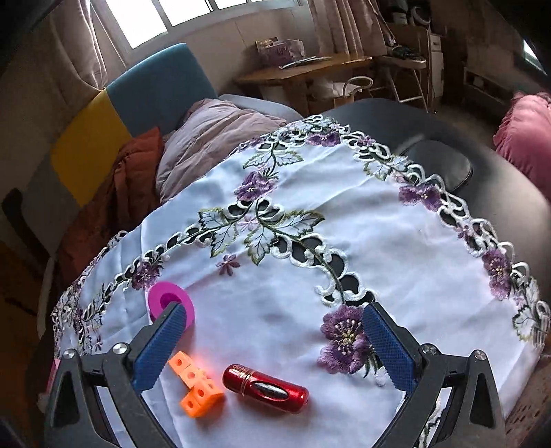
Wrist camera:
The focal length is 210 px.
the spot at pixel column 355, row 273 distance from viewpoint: 18.5 cm.
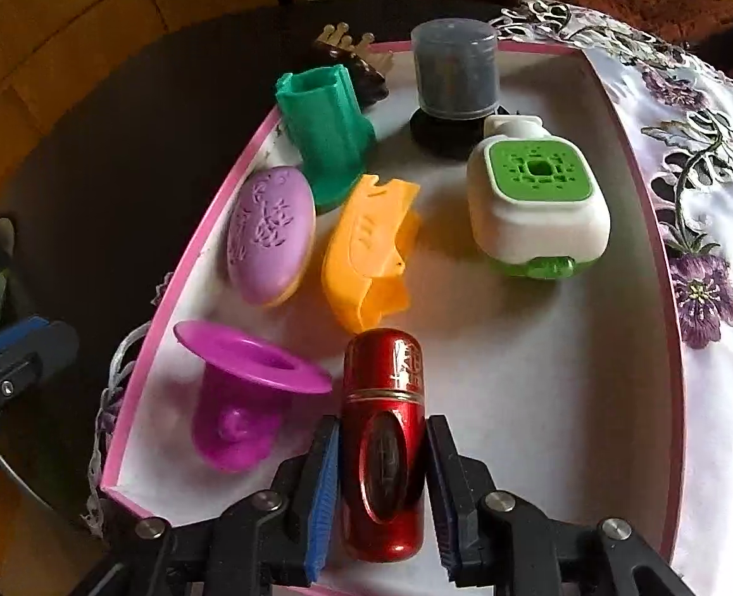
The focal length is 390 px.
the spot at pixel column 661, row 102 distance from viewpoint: 19.8 cm.
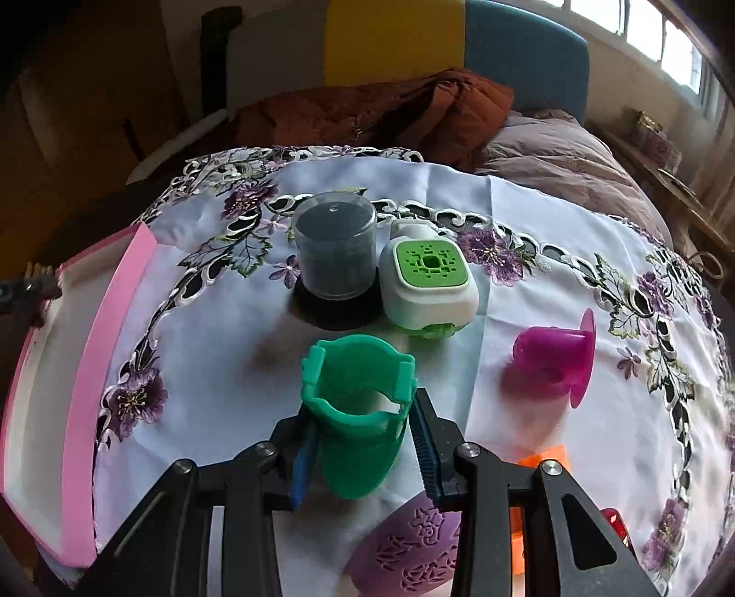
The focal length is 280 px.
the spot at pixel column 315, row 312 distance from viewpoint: 16.1 cm.
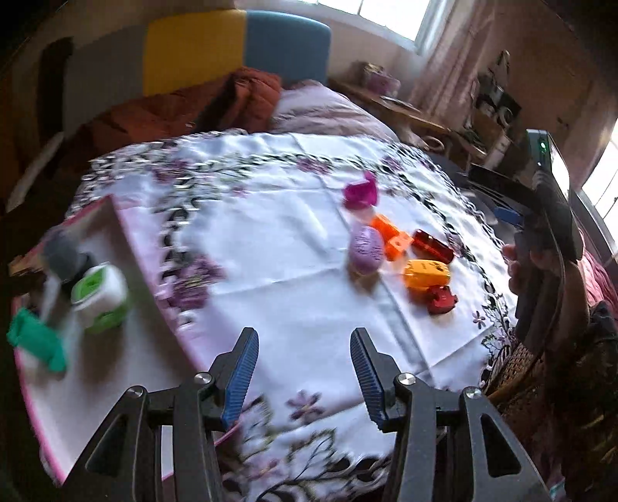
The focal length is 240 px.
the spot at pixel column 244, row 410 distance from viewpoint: 15.2 cm.
